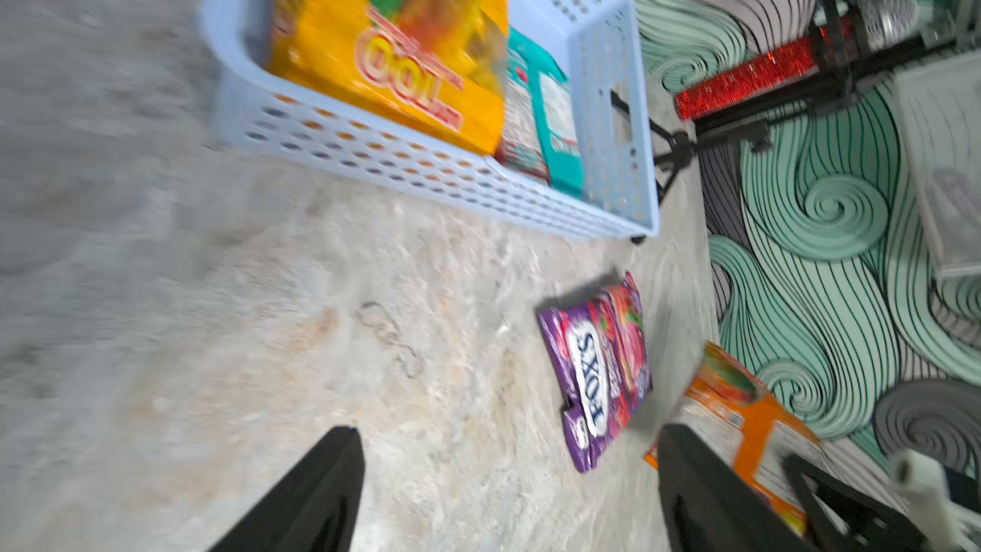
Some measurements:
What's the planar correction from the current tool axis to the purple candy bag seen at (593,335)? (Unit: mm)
Shift 77mm right and 154mm down.

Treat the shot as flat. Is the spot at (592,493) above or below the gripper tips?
The spot at (592,493) appears below the gripper tips in the shot.

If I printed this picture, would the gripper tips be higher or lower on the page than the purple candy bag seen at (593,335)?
In the picture, the gripper tips appear lower than the purple candy bag seen at (593,335).

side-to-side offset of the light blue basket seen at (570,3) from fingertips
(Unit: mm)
That's 66mm right.

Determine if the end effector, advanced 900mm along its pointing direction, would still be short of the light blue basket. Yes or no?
No

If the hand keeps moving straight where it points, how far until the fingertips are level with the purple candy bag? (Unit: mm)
About 208mm.

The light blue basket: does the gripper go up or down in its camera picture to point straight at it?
The gripper should go up.

